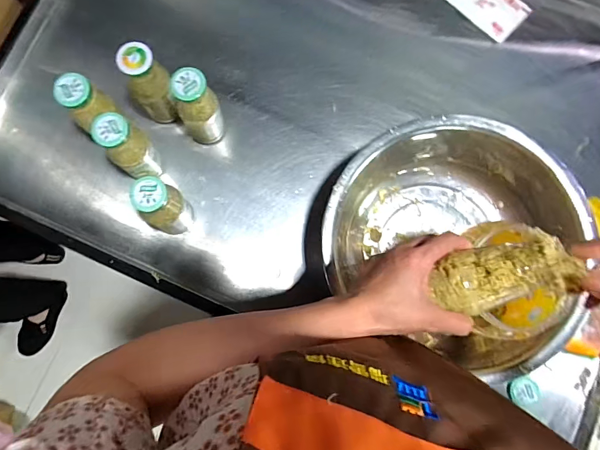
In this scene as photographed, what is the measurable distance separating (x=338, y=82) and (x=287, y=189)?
228 millimetres

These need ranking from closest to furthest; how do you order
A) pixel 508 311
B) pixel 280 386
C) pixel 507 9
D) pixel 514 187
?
pixel 280 386 < pixel 508 311 < pixel 514 187 < pixel 507 9

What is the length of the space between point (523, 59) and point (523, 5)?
0.105 meters

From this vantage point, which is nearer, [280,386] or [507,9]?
[280,386]

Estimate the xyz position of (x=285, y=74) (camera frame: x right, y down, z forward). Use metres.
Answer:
(-0.029, -0.282, 0.723)

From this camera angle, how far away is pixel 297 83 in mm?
720

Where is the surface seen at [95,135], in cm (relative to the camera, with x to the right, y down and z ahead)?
(-28.2, -12.4, 51.4)

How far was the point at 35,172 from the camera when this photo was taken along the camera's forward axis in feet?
2.229

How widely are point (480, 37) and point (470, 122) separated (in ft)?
0.812

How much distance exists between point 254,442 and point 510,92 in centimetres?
79.9

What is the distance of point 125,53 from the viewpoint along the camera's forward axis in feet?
1.747

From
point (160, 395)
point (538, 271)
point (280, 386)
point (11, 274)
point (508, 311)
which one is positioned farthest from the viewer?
point (11, 274)

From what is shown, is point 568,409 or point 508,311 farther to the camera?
point 568,409

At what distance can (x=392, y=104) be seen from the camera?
0.735 metres

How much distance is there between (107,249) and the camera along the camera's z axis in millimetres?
653

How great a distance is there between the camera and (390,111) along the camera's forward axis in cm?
72.7

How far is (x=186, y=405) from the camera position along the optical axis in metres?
0.282

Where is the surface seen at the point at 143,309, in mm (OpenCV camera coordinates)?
(-658, 353, 1572)

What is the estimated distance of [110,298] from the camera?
1512 mm

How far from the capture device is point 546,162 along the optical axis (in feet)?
1.980

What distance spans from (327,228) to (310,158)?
18.1 centimetres

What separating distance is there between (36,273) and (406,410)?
5.298ft

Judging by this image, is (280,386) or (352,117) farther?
(352,117)
